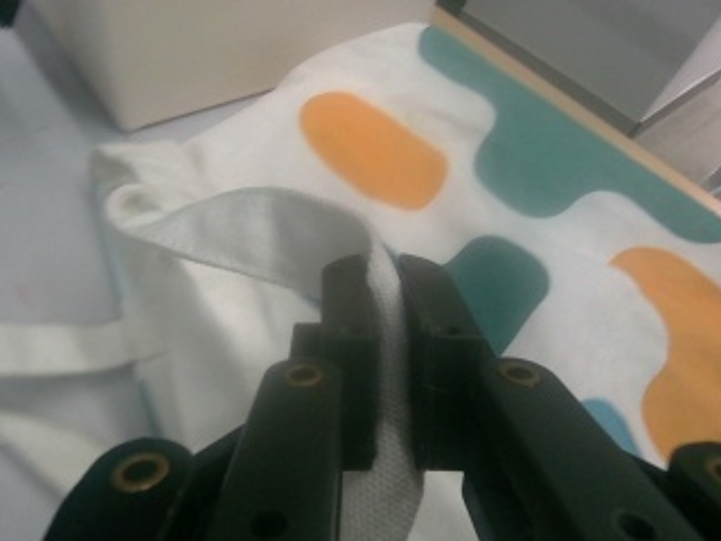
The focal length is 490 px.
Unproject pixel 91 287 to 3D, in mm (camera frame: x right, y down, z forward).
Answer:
(-139, 9, 244)

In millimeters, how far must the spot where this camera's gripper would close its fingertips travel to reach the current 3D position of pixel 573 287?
162

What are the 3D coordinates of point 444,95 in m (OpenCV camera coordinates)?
(0.053, -0.111, 0.314)

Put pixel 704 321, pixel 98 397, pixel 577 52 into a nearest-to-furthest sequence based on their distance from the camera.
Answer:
pixel 98 397 < pixel 704 321 < pixel 577 52

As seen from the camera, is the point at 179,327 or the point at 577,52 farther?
the point at 577,52

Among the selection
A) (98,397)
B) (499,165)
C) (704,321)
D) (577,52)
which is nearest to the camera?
(98,397)

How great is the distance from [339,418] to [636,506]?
0.110 feet

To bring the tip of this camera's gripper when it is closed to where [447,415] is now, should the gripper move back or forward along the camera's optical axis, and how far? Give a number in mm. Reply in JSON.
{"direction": "back", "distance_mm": 32}

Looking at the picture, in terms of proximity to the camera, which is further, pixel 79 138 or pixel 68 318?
pixel 79 138

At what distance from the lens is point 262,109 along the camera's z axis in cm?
29.2

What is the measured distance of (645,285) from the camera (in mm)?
249

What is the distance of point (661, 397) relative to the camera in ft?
0.727

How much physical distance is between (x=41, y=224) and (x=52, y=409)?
0.111 m

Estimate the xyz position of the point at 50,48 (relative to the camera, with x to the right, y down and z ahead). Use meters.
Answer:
(-0.230, -0.165, 0.350)

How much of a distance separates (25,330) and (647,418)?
269 millimetres

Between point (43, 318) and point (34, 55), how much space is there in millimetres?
228

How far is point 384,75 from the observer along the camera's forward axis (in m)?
0.326

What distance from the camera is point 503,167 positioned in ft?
0.942

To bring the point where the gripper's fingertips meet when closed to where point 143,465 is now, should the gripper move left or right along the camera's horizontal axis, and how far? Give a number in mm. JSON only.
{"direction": "left", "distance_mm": 29}

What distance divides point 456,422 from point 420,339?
0.57 inches

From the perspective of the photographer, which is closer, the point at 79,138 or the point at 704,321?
the point at 704,321

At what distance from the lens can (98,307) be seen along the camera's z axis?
23.8 centimetres

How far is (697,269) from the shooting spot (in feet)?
0.838

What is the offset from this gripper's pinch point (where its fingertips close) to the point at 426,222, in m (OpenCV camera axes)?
(0.032, -0.033, 0.156)

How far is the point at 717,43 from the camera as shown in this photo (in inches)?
61.25

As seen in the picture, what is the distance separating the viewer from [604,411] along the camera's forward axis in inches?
8.43

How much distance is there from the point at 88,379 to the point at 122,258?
2.61 inches
